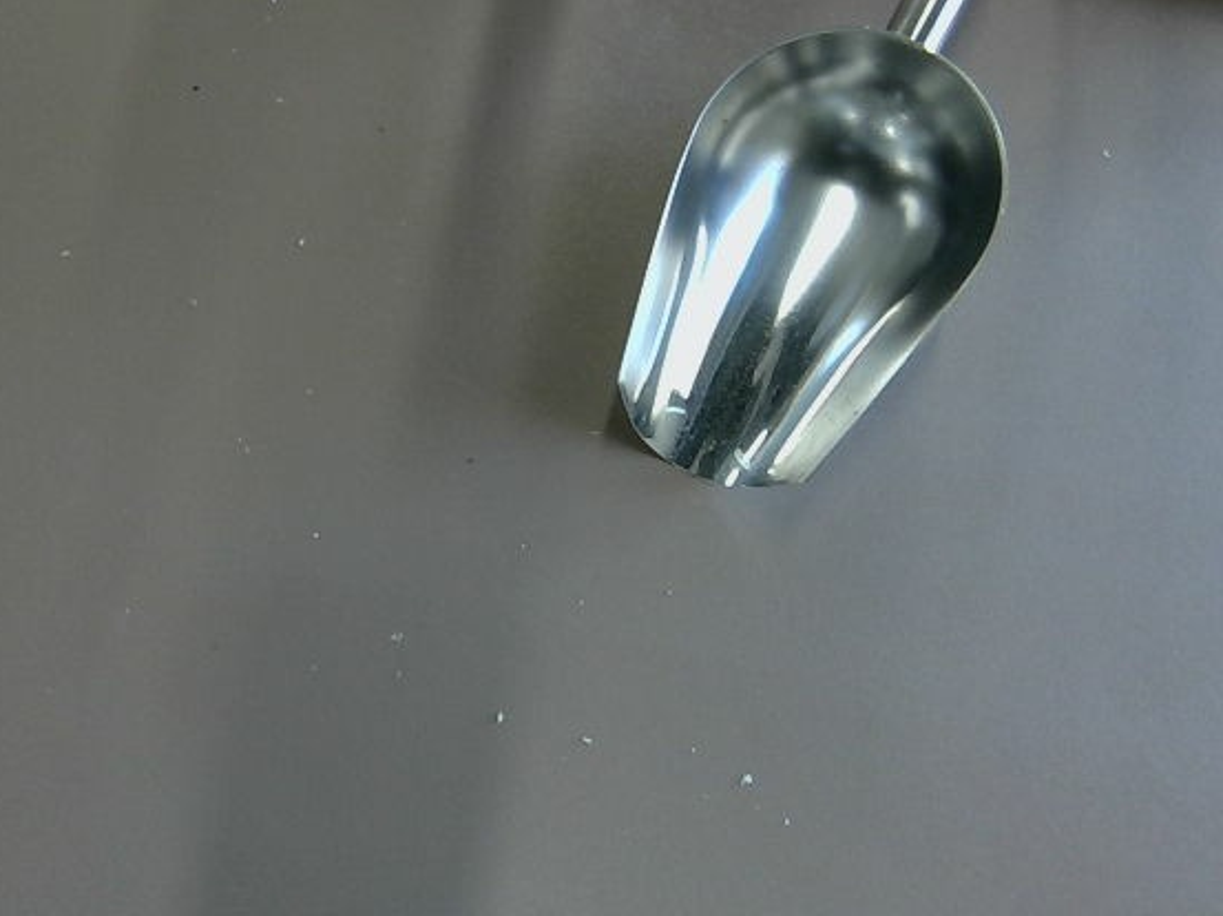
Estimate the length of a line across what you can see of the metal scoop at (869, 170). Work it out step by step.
Actual size ≈ 9.2 cm
Endpoints: (740, 72), (980, 253)
Size in the image = √((980 - 740)² + (253 - 72)²) = 301 px
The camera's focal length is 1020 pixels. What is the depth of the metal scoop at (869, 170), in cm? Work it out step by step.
Depth = focal length × actual size / size in the image = 1020 × 9.2 / 301 = 31.2 cm
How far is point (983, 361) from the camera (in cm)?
34.2
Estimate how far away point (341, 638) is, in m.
0.337
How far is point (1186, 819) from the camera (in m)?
0.318
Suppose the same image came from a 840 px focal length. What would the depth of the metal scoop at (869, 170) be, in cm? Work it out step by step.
Depth = focal length × actual size / size in the image = 840 × 9.2 / 301 = 25.7 cm
